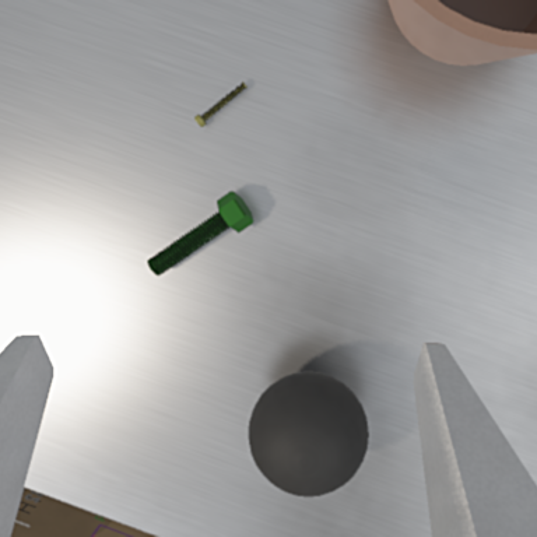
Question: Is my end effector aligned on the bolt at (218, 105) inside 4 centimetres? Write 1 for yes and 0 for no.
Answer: 1

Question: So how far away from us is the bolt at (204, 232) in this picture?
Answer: 21.1 centimetres

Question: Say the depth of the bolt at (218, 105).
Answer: 20.9 centimetres

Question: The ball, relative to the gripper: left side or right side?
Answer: right

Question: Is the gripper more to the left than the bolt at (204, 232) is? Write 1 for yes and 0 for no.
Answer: 0

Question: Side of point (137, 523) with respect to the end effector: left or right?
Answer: left

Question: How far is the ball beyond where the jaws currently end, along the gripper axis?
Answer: 2.2 centimetres

